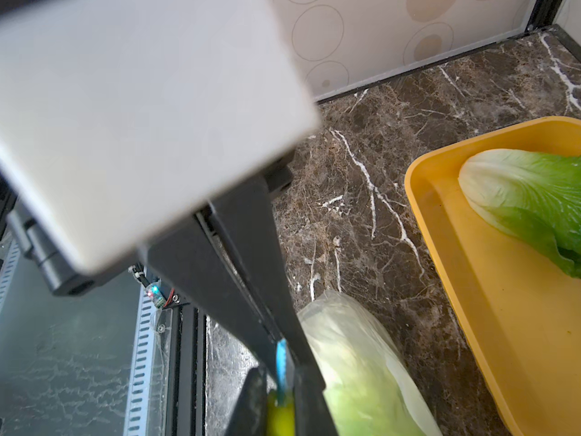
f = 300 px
Turning the image 90 degrees clockwise, in which half would the yellow tray located at (552, 387) land, bottom or top? Answer in JSON.
Answer:
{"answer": "bottom"}
Ignoring the half of the frame that the part of the yellow tray located at (552, 387) is in, which half remains to look at, left or right? Answer in JSON.
Answer:
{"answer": "left"}
